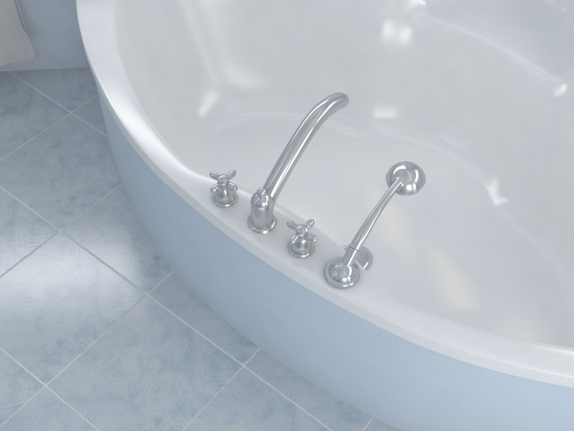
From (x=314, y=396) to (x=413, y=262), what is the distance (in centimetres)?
48

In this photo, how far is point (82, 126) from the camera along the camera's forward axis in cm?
248

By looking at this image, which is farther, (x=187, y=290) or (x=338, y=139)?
(x=338, y=139)

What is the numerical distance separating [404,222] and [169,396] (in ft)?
2.66

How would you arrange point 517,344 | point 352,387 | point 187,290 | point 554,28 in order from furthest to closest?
1. point 554,28
2. point 187,290
3. point 352,387
4. point 517,344

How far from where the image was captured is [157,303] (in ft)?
6.84

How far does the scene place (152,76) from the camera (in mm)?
2286

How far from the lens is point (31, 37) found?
2.54 m

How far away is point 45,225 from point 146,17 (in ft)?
2.13

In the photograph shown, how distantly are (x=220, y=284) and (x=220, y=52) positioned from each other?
832 mm

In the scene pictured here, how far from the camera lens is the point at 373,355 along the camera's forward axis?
168cm

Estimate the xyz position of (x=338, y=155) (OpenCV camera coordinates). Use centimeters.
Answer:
(16, -18, 240)

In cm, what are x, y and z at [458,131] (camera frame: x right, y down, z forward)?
(53, -26, 239)

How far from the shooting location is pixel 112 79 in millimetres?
1958

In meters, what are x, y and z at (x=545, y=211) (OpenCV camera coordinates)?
(0.73, -0.01, 2.18)

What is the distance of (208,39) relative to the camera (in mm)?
2403

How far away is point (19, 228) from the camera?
87.8 inches

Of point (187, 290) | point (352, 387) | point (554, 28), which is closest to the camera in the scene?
point (352, 387)

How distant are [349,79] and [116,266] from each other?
2.93ft

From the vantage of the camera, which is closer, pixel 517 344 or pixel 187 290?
pixel 517 344

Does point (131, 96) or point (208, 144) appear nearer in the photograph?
point (131, 96)

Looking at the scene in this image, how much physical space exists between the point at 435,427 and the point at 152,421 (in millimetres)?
661

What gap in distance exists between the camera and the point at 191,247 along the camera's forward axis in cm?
193
